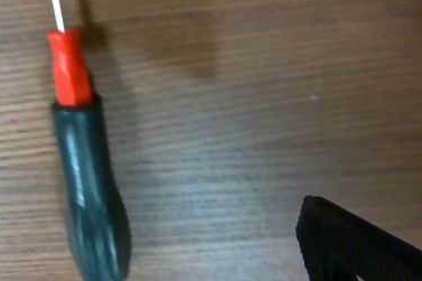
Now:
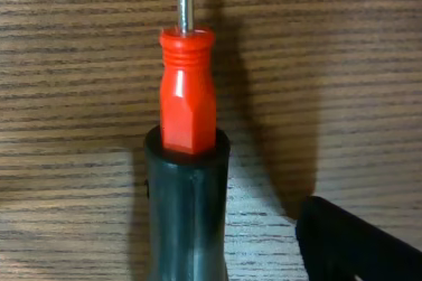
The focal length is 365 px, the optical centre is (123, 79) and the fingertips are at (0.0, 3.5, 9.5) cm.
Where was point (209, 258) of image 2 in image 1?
[102, 177]
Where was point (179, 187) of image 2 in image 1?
[72, 128]
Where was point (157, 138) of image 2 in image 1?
[55, 100]
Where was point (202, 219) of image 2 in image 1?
[89, 149]
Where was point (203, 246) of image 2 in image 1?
[94, 169]
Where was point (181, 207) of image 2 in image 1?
[76, 142]
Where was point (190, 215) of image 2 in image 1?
[81, 146]
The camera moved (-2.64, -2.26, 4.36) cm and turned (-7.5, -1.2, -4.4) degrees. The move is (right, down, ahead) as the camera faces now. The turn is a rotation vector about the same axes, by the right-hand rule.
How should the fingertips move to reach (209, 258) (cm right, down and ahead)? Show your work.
Same point in image 1: (102, 177)
Lens distortion: small
With the camera's turn undone = (102, 177) rotated by (7.5, 1.2, 4.4) degrees = (105, 126)
Disparity in y = 126 - 258 = -132 px
Pixels from centre = 126 - 79 = 47 px
Depth = (focal length * move down - pixels from centre * move ahead) / disparity = (365 * (-2.26) - 47 * 4.36) / (-132) = (-824.9 - 204.92) / (-132) = -1029.82 / (-132) = 7.8 cm
Right of the camera = (x - centre x) * depth / focal length = (209 - 123) * 7.8 / 365 = 1.8 cm
Down from the camera = (y - centre y) * depth / focal length = (258 - 79) * 7.8 / 365 = 3.8 cm
From the fingertips = (right, down, depth) - fingertips = (1.8, 3.8, 7.8) - (0.0, 3.5, 9.5) = (1.8, 0.3, -1.7) cm
Between the fingers? yes
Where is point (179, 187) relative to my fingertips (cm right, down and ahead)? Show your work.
Same point in image 1: (72, 128)
Lens distortion: small
With the camera's turn undone = (72, 128) rotated by (7.5, 1.2, 4.4) degrees = (78, 76)
Disparity in y = 76 - 187 = -111 px
Pixels from centre = 76 - 79 = -3 px
Depth = (focal length * move down - pixels from centre * move ahead) / disparity = (365 * (-2.26) - (-3) * 4.36) / (-111) = (-824.9 - (-13.08)) / (-111) = -811.82 / (-111) = 7.3 cm
Right of the camera = (x - centre x) * depth / focal length = (179 - 123) * 7.3 / 365 = 1.1 cm
Down from the camera = (y - centre y) * depth / focal length = (187 - 79) * 7.3 / 365 = 2.2 cm
From the fingertips = (right, down, depth) - fingertips = (1.1, 2.2, 7.3) - (0.0, 3.5, 9.5) = (1.1, -1.3, -2.2) cm
Between the fingers? no
